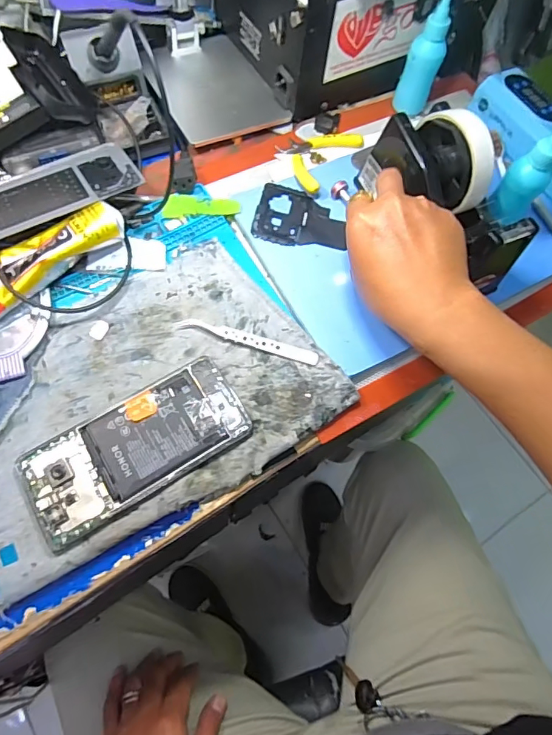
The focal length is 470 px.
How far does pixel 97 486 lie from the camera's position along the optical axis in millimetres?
337

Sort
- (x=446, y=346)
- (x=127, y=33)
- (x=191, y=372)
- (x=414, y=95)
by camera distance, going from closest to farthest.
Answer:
(x=446, y=346) < (x=191, y=372) < (x=127, y=33) < (x=414, y=95)

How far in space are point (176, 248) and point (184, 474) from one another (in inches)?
7.93

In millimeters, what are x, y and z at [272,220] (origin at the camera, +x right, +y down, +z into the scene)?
(-4, -139, 438)

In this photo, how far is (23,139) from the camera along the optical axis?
410mm

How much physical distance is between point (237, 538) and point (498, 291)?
0.85 metres

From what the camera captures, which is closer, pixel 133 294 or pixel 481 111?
pixel 133 294

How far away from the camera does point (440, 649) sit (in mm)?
518

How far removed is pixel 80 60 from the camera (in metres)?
0.44

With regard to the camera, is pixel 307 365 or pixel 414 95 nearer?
pixel 307 365

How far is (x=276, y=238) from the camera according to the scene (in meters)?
0.43

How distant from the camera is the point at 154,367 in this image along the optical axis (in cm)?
38.1

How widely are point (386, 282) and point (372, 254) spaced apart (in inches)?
0.92

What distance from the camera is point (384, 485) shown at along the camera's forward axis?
24.45 inches

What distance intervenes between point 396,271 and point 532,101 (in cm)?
30.7

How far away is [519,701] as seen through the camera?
1.565 feet

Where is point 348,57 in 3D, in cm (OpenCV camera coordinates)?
(7.3, -31.2, 46.0)

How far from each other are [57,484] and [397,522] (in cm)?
41.2

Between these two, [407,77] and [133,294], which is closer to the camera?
[133,294]

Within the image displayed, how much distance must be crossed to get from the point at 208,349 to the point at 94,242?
13.1 centimetres

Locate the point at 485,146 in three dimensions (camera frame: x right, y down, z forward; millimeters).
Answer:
(162, -172, 363)

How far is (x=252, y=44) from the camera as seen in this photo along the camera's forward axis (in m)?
0.50

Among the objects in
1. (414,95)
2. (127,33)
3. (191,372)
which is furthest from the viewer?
(414,95)
